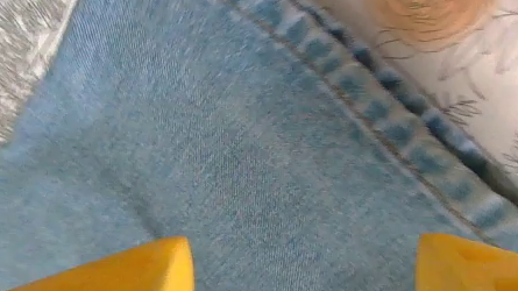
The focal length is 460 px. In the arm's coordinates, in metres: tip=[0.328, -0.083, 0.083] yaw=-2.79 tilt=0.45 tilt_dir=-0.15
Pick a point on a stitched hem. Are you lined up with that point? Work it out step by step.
Stitched hem: pixel (389, 103)
Going straight down, the gripper lands at: (374, 156)
Error right in the image ≈ 0.005 m
Error up in the image ≈ 0.019 m
Image right, in the arm's axes = (cos(yaw), sin(yaw)) = (cos(-2.79), sin(-2.79)) = (-0.939, -0.344)
Image up, in the arm's axes = (-sin(yaw), cos(yaw)) = (0.344, -0.939)
Move = error right × image right + error up × image up = 0.005 × (-0.939, -0.344) + 0.019 × (0.344, -0.939) = (0.002, -0.020) m
New position = tip + move = (0.328, -0.083) + (0.002, -0.020) = (0.330, -0.103) m
Distance to move = √(0.002² + (-0.020)²) = 0.02010 m
Lined up (within 0.02 m)? 0.02010 ≥ 0.02, so no
